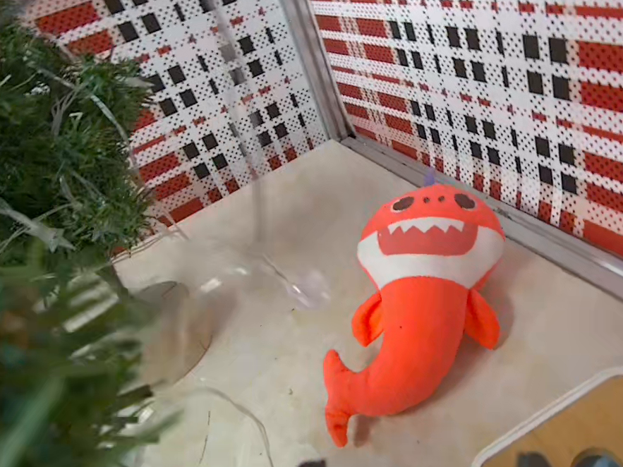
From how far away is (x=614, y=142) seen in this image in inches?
14.80

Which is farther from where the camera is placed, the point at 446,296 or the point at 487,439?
the point at 446,296

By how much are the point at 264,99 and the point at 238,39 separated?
92 mm

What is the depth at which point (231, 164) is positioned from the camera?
32.56 inches

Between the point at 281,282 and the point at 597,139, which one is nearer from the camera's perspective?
the point at 597,139

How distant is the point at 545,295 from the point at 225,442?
30.0cm

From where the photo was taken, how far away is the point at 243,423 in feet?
1.399

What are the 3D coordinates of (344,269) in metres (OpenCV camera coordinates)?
(0.042, 0.037, 0.536)

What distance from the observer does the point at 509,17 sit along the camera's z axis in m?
0.415

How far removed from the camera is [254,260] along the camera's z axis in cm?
61.6

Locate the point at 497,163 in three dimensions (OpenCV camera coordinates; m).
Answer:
(0.229, -0.081, 0.546)

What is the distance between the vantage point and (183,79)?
0.753 meters

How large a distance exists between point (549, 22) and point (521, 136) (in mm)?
132

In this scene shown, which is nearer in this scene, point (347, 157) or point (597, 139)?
point (597, 139)

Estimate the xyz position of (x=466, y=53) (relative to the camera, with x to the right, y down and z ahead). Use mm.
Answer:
(173, -185, 496)

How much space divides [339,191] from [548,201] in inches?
11.36

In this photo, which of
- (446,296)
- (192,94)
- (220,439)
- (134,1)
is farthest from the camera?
(192,94)

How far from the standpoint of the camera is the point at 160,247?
72.8cm

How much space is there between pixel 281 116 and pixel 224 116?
0.095 meters

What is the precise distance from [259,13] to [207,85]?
0.428ft

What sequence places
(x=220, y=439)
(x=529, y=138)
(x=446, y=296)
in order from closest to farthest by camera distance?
1. (x=446, y=296)
2. (x=220, y=439)
3. (x=529, y=138)

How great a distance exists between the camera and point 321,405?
40.6cm

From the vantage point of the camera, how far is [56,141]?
0.377 meters
